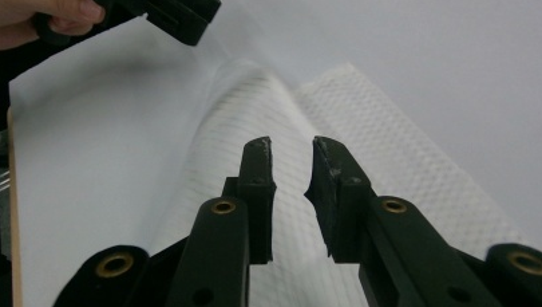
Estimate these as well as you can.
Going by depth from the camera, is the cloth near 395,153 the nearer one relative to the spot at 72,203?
yes

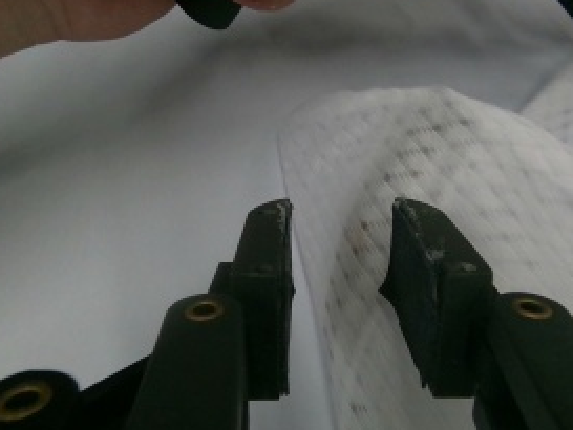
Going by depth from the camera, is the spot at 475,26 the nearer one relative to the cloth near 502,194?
no

